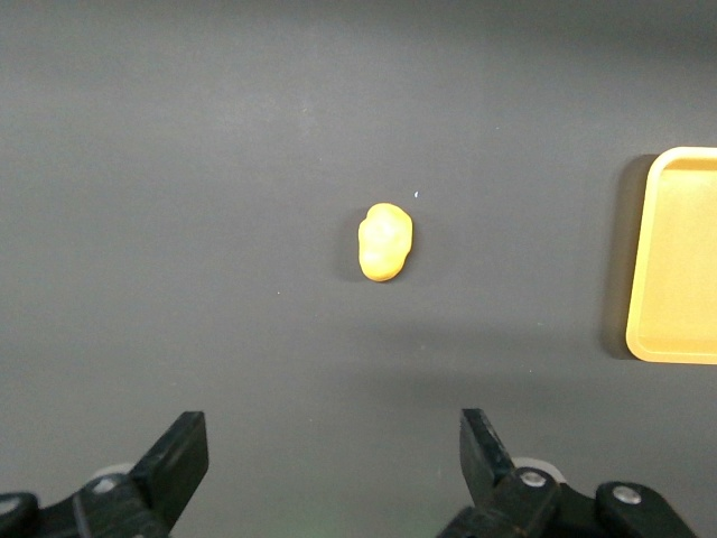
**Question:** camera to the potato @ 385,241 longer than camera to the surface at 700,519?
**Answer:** no

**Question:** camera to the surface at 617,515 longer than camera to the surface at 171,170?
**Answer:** no

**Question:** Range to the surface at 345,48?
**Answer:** around 52.3 centimeters

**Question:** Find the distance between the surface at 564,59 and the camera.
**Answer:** around 51.8 centimeters

